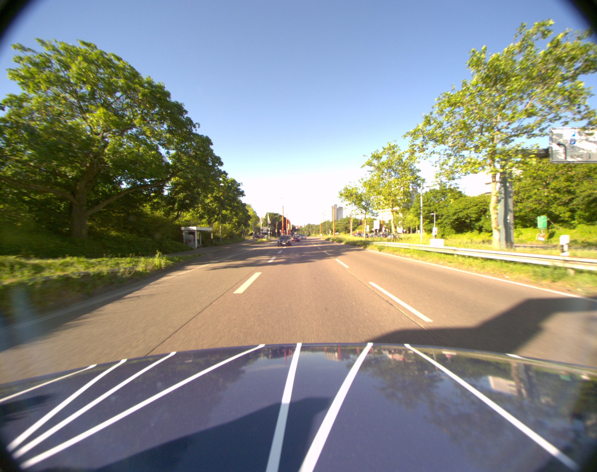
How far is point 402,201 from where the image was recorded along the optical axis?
21131 mm

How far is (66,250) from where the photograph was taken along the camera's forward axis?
10135 millimetres

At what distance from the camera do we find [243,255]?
711 inches

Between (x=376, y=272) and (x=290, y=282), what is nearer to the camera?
(x=290, y=282)

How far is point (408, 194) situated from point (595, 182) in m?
24.3

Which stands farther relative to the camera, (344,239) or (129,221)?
(344,239)

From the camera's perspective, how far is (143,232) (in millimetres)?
16945

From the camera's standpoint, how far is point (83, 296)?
564 centimetres

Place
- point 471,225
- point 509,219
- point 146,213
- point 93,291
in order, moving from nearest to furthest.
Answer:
point 93,291
point 509,219
point 146,213
point 471,225

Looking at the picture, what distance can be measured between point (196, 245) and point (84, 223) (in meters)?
11.8

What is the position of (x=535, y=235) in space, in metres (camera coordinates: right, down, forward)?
(34.92, -0.44, 31.01)

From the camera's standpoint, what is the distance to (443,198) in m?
51.3

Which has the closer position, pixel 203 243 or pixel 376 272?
pixel 376 272

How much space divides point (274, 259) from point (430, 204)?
49533 mm

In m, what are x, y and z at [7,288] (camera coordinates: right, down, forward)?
(-6.16, 1.06, 4.42)

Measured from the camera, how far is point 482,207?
1482 inches

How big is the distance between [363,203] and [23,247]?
34.4 metres

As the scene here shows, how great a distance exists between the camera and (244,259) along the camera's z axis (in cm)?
1473

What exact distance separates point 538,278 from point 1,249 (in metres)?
18.2

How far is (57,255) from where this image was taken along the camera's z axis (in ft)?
31.1

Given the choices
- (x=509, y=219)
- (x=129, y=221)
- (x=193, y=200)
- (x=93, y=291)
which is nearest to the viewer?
(x=93, y=291)

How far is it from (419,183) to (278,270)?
17202mm

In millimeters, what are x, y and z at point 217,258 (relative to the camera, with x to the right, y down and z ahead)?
(-6248, 1549, 15844)
